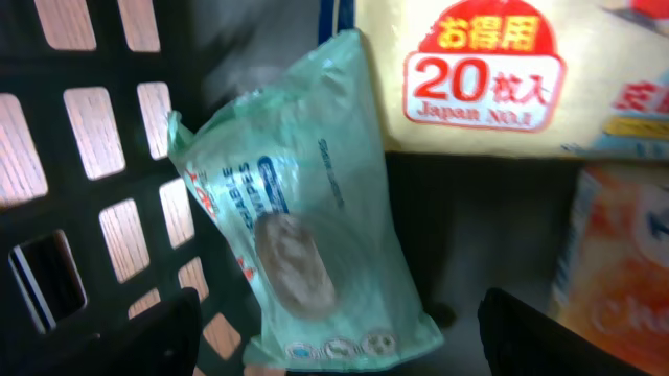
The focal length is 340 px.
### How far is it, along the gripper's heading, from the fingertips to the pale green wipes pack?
Projected onto the approach axis, the distance from the fingertips to the pale green wipes pack comes to 0.9 inches.

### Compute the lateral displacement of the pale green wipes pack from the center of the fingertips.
The lateral shift required before the jaws line up with the pale green wipes pack is 0.6 inches left.

